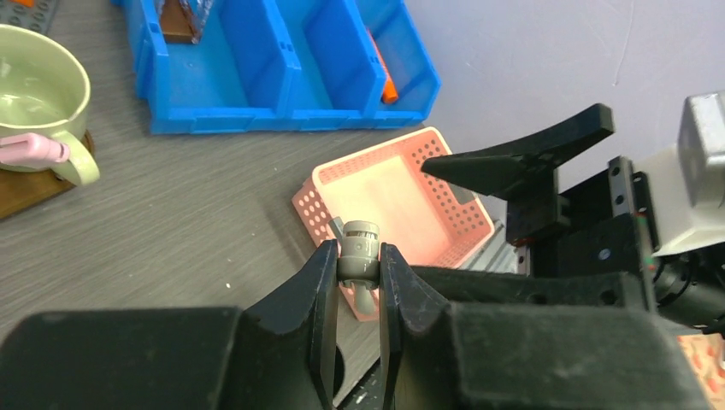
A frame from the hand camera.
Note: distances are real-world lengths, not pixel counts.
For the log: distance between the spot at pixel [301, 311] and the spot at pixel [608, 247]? approximately 7.4 in
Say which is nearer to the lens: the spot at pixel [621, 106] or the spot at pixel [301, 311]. the spot at pixel [301, 311]
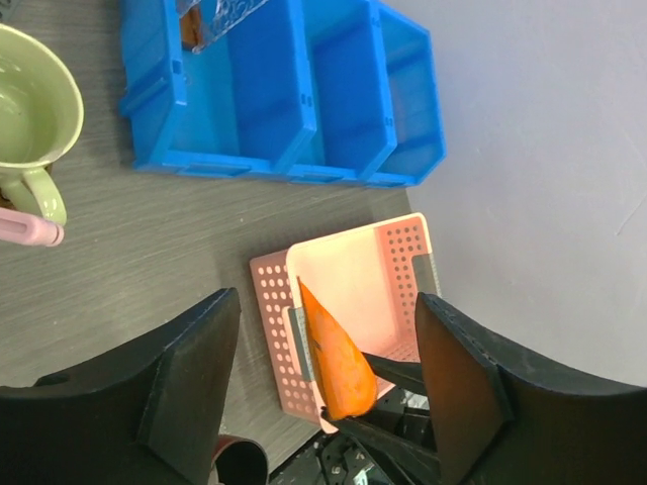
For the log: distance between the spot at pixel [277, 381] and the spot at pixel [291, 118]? approximately 11.9 in
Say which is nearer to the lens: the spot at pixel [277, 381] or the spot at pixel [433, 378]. the spot at pixel [433, 378]
